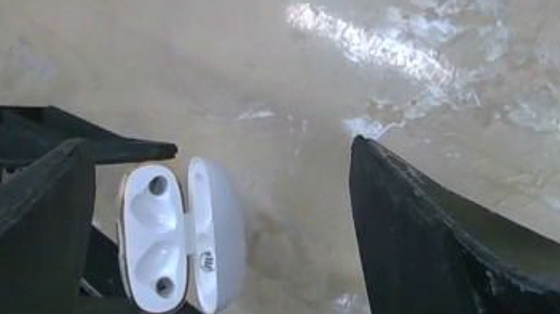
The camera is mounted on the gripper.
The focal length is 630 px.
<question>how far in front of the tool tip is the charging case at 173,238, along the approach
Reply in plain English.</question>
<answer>The remaining forward travel before the fingers are even with the charging case at 173,238 is 1.4 cm.</answer>
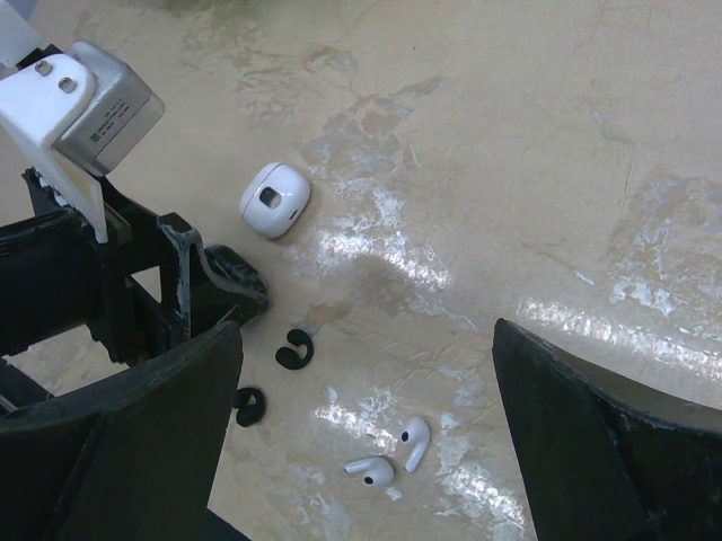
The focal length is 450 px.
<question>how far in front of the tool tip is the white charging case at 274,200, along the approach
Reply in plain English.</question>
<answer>The remaining forward travel before the fingers are even with the white charging case at 274,200 is 15.9 cm.</answer>
